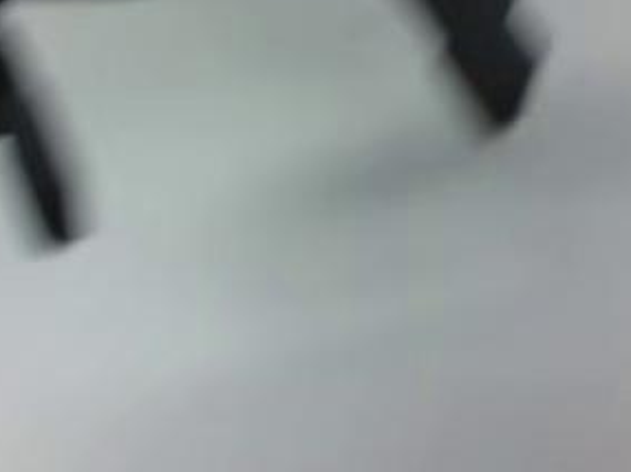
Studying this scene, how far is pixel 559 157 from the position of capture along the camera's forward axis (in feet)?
1.318

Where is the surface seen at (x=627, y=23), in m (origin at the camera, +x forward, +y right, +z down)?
(0.441, 0.101, -0.069)

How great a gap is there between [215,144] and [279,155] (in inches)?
0.99

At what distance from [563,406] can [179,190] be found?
149mm

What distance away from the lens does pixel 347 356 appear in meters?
0.364

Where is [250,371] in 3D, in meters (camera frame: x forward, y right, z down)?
(0.367, -0.018, 0.037)

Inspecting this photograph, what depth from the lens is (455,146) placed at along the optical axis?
16.39 inches

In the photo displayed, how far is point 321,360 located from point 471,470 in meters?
0.055

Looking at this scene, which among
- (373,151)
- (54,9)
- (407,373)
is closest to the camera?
(407,373)

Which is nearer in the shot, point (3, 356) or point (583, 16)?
point (3, 356)

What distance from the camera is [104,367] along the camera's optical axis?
0.380 meters

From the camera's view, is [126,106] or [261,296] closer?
[261,296]

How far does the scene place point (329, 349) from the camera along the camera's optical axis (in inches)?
14.45

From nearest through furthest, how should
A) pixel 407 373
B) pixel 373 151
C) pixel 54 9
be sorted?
pixel 407 373 < pixel 373 151 < pixel 54 9

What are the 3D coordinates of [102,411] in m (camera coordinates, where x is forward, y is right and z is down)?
(0.368, -0.059, 0.048)

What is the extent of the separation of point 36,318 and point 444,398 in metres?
0.129

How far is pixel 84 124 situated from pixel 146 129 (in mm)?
26

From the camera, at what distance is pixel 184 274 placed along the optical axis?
40.0 cm

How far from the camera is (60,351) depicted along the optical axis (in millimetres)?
388

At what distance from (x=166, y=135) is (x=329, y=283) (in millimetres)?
99

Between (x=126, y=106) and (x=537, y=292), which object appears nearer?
(x=537, y=292)

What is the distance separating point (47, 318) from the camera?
15.72 inches

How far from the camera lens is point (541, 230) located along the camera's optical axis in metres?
0.382
